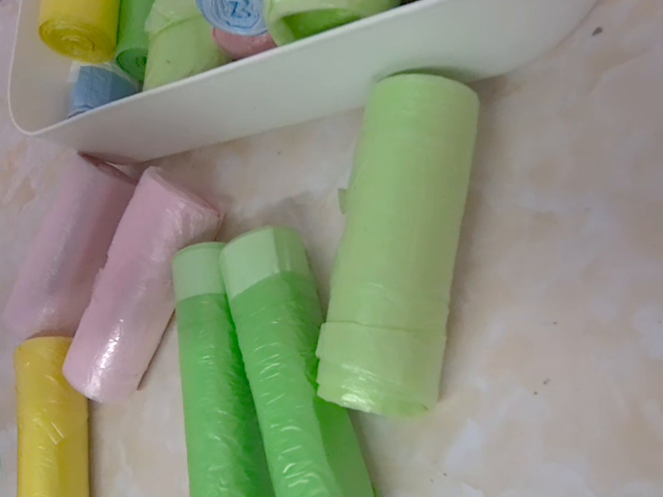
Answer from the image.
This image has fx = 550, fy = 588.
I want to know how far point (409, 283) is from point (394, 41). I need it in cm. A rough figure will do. 9 centimeters
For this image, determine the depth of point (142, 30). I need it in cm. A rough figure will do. 36 centimeters
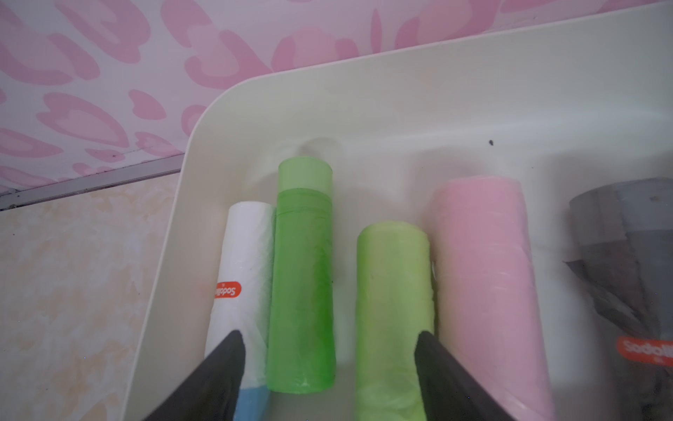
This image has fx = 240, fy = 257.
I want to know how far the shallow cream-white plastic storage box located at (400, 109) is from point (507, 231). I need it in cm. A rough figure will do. 11 centimeters
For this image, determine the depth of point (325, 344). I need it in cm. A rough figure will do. 15 centimeters
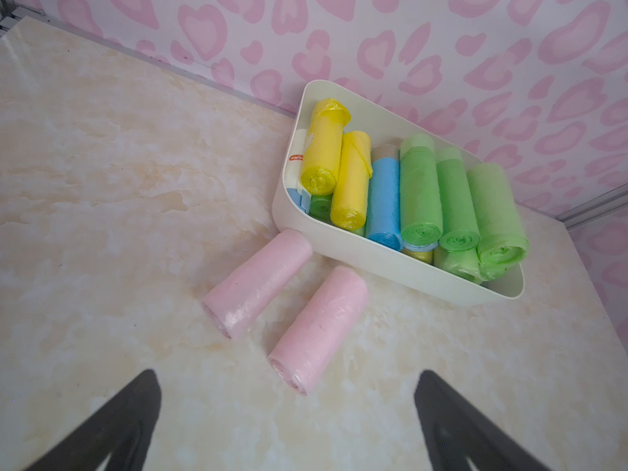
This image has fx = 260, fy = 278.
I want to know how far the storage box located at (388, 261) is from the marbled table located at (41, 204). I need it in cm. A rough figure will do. 39 centimeters
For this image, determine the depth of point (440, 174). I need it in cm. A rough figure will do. 38 centimeters
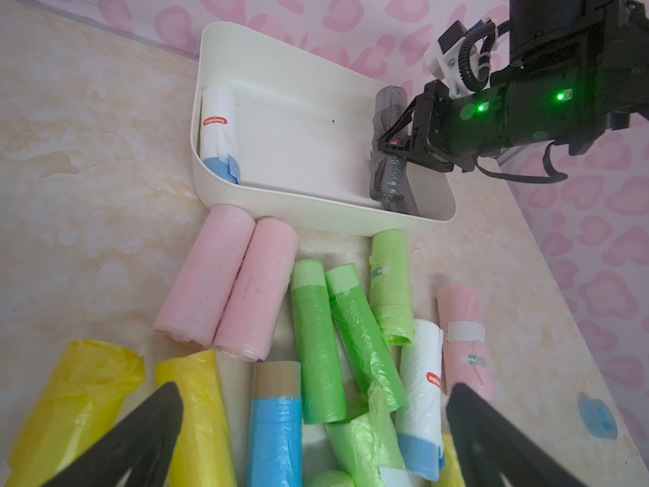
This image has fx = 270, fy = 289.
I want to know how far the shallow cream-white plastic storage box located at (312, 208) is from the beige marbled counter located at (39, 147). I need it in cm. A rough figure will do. 28 centimeters
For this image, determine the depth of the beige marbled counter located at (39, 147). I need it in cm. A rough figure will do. 26 centimeters
